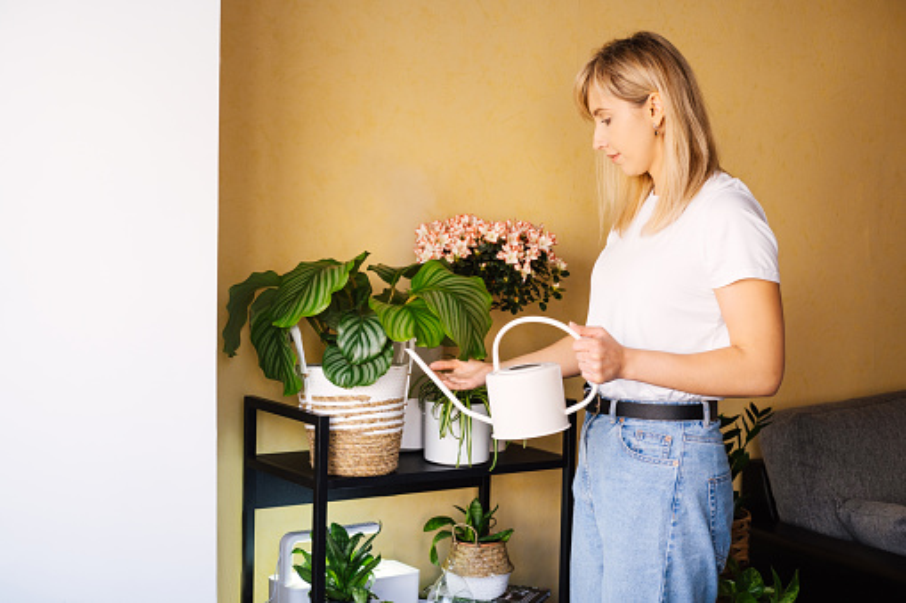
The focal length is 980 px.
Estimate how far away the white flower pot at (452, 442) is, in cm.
205.7
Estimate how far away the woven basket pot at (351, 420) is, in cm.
189.2
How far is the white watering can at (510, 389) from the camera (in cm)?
152.7
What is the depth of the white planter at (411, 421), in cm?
217.0
